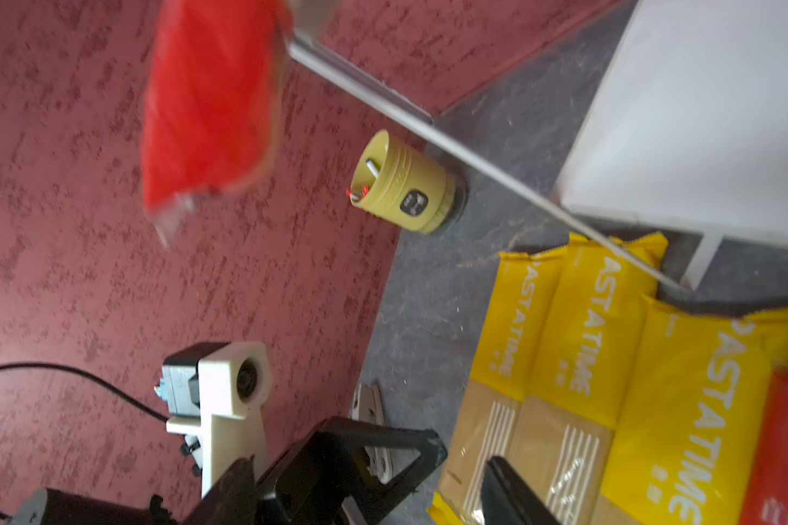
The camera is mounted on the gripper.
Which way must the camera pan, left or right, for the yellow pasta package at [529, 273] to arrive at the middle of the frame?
Right.
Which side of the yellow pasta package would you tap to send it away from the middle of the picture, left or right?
Left.
